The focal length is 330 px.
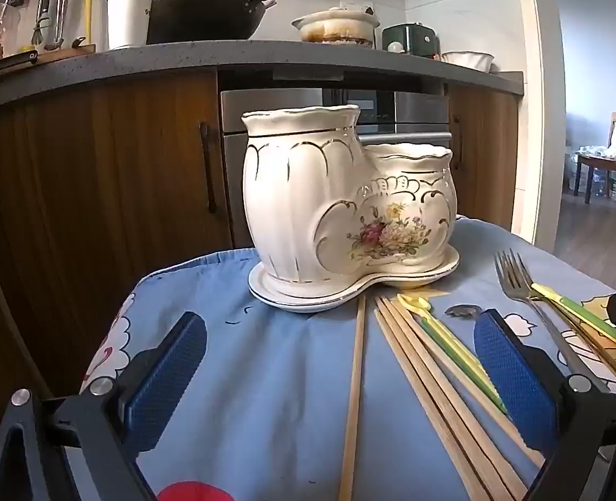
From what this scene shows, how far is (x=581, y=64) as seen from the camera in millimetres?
2138

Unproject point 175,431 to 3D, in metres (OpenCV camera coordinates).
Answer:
(-0.071, 0.096, 0.148)

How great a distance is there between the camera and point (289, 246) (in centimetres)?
22.5

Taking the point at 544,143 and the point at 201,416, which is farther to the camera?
the point at 544,143

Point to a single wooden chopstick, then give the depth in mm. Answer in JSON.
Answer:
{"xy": [352, 416], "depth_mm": 159}

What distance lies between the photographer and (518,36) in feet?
2.710

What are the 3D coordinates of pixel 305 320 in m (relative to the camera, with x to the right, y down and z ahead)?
(-0.002, 0.053, 0.249)

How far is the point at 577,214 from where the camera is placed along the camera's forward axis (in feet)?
6.262

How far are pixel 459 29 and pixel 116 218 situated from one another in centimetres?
136.6

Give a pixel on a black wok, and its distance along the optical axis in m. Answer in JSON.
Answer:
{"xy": [212, 14], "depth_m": 0.577}

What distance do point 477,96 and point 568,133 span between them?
9.646 ft

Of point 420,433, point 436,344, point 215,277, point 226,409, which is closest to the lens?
point 420,433

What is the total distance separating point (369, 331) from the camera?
231mm

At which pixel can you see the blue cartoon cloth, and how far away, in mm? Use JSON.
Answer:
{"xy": [254, 389], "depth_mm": 181}

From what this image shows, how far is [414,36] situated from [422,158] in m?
1.184

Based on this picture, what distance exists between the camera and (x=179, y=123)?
488 millimetres

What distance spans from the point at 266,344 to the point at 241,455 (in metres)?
0.092

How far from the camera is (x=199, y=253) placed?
1.886 ft

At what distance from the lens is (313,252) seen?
0.223 m

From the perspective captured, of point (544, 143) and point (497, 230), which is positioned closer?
point (497, 230)
